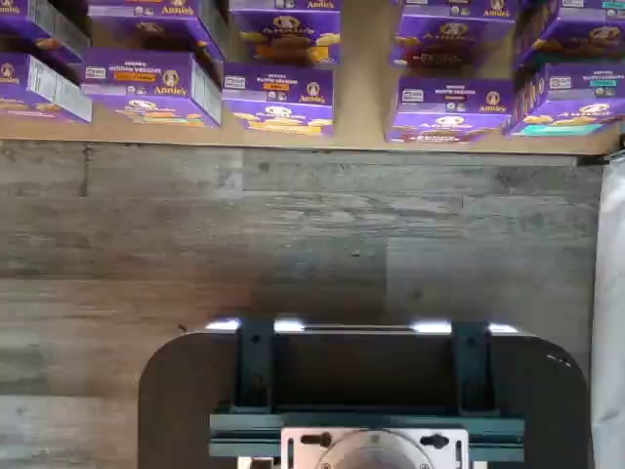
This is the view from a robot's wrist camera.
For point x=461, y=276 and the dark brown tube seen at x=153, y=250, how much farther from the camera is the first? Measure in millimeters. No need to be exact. I don't see a dark brown tube.
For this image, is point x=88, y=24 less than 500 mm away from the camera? No
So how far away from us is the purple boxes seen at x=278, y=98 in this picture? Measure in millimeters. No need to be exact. 731 mm
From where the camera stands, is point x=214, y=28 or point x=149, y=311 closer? Point x=214, y=28
